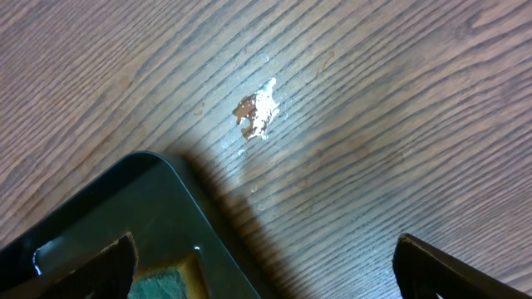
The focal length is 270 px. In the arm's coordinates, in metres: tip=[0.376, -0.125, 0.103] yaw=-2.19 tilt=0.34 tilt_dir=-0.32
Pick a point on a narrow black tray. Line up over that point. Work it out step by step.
Narrow black tray: pixel (125, 216)
Spot straight below the gripper: (279, 179)
Gap right in the picture: about -0.126 m
Gap up in the picture: about -0.036 m
Picture right, in the arm's axes = (cos(yaw), sin(yaw)) = (cos(-2.19), sin(-2.19)) = (-0.580, -0.814)
Picture up, in the arm's axes = (-sin(yaw), cos(yaw)) = (0.814, -0.580)
Move = gap right * picture right + gap up * picture up = -0.126 * (-0.580, -0.814) + (-0.036) * (0.814, -0.580) = (0.044, 0.123) m
New position = tip + move = (0.376, -0.125) + (0.044, 0.123) = (0.420, -0.002) m
Length of the move = sqrt(0.044^2 + 0.123^2) = 0.131 m
Already lined up (within 0.02 m)? 0.131 >= 0.02, so no
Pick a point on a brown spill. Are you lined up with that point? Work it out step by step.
Brown spill: pixel (256, 112)
Spot straight below the gripper: (279, 179)
Gap right in the picture: about -0.017 m
Gap up in the picture: about 0.050 m
Picture right, in the arm's axes = (cos(yaw), sin(yaw)) = (cos(-2.19), sin(-2.19)) = (-0.580, -0.814)
Picture up, in the arm's axes = (-sin(yaw), cos(yaw)) = (0.814, -0.580)
Move = gap right * picture right + gap up * picture up = -0.017 * (-0.580, -0.814) + 0.050 * (0.814, -0.580) = (0.051, -0.015) m
New position = tip + move = (0.376, -0.125) + (0.051, -0.015) = (0.427, -0.140) m
Length of the move = sqrt(0.051^2 + (-0.015)^2) = 0.053 m
Lined up (within 0.02 m)? 0.053 >= 0.02, so no
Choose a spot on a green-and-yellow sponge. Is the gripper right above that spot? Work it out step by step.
Green-and-yellow sponge: pixel (166, 282)
Spot straight below the gripper: (279, 179)
Gap right in the picture: about -0.077 m
Gap up in the picture: about -0.071 m
Picture right, in the arm's axes = (cos(yaw), sin(yaw)) = (cos(-2.19), sin(-2.19)) = (-0.580, -0.814)
Picture up, in the arm's axes = (-sin(yaw), cos(yaw)) = (0.814, -0.580)
Move = gap right * picture right + gap up * picture up = -0.077 * (-0.580, -0.814) + (-0.071) * (0.814, -0.580) = (-0.013, 0.104) m
New position = tip + move = (0.376, -0.125) + (-0.013, 0.104) = (0.363, -0.021) m
Length of the move = sqrt((-0.013)^2 + 0.104^2) = 0.105 m
Lined up (within 0.02 m)? 0.105 >= 0.02, so no
